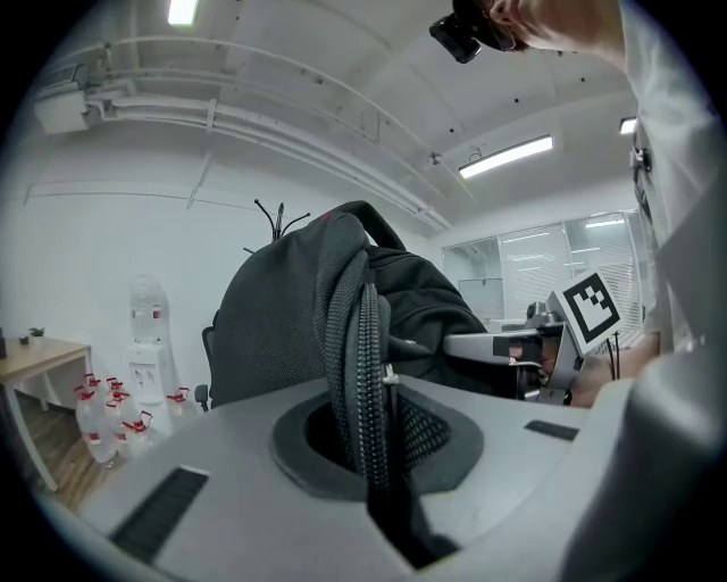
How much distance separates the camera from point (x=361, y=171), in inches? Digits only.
69.5
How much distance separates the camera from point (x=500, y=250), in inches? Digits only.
94.8
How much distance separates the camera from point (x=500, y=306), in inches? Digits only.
102.5
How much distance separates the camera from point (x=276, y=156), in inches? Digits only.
63.7
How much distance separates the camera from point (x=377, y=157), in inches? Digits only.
90.9
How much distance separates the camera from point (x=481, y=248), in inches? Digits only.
109.3
